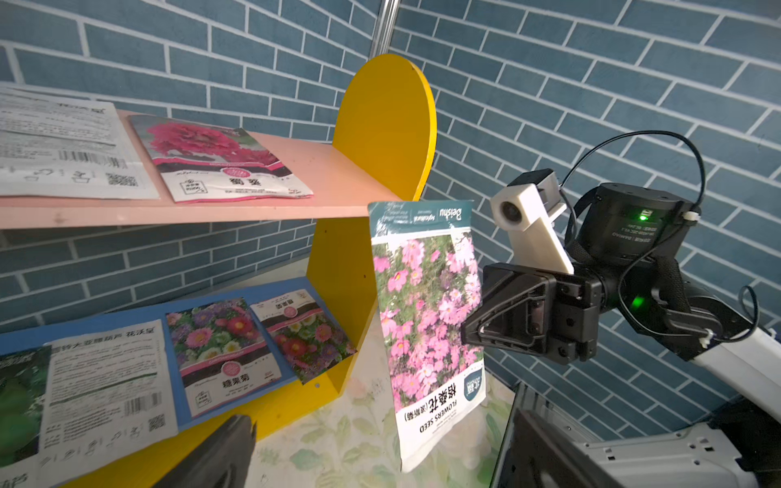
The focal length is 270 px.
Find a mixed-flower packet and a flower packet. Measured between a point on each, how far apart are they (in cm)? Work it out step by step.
Mixed-flower packet: at (226, 361), depth ~ 39.0 cm
Flower packet: at (427, 277), depth ~ 20.3 cm
Offset across the image ~ 28.3 cm
Depth offset = 39.0 - 20.3 = 18.7 cm
Total distance = sqrt(offset across the image**2 + depth offset**2) = sqrt(28.3**2 + 18.7**2) = 33.9 cm
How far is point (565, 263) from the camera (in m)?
0.236
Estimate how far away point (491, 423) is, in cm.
62.9
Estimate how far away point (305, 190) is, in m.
0.272
